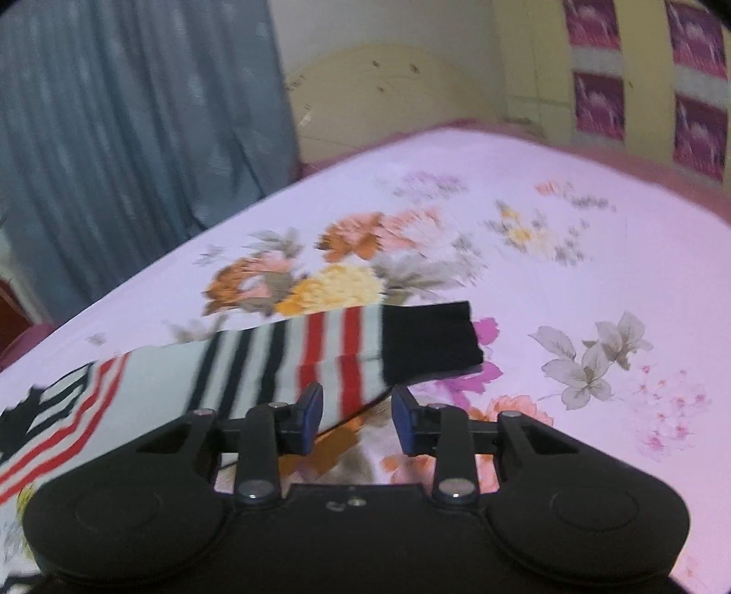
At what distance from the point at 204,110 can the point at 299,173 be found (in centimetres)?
58.4

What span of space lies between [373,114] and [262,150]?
708 mm

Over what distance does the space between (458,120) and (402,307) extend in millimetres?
2230

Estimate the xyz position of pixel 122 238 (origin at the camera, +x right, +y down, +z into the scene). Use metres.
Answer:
(-1.114, -0.330, 1.266)

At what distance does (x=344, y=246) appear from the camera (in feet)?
1.42

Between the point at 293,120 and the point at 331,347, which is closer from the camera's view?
the point at 331,347

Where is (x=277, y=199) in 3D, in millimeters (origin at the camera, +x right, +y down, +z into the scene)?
(-164, -213, 623)

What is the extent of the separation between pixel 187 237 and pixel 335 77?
1.14 m

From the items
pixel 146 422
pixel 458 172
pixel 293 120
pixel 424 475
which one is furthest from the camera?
pixel 293 120

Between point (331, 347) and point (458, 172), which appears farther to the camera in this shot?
point (458, 172)

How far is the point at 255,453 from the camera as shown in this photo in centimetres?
6.9

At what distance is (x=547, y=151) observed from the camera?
54.0 cm

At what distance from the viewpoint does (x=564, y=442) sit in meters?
0.07

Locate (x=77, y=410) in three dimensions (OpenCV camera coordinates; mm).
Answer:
(-349, 125, 293)

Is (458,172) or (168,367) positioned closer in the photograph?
(168,367)

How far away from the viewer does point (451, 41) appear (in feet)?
5.62

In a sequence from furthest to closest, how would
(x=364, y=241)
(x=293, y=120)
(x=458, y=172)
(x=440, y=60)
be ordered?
(x=440, y=60) → (x=293, y=120) → (x=458, y=172) → (x=364, y=241)

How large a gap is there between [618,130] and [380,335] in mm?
2530

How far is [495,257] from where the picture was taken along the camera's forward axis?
345 millimetres

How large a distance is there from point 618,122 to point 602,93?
0.749ft

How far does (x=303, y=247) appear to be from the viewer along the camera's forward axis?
0.46 m

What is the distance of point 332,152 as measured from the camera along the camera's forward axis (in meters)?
1.69

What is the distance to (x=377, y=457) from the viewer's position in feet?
0.70
